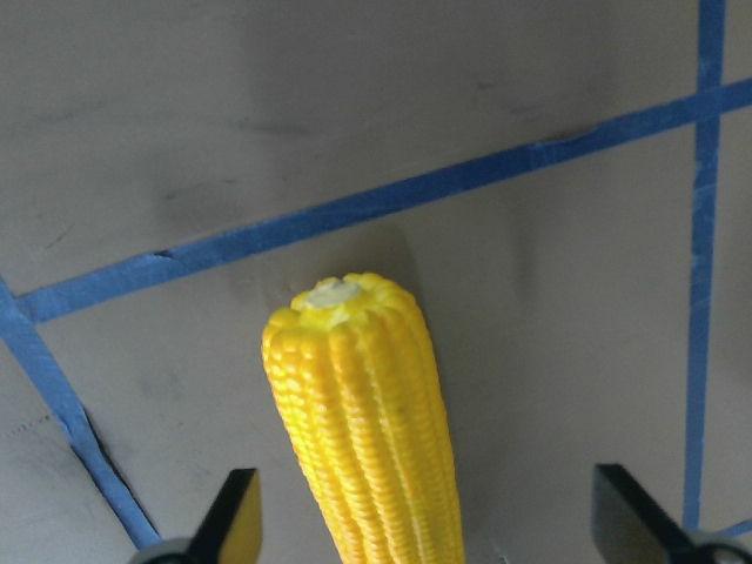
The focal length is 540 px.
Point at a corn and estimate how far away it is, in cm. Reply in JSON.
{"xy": [348, 353], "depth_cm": 14.8}
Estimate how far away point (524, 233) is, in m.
0.192
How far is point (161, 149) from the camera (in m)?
0.156
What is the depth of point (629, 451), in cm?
25.0
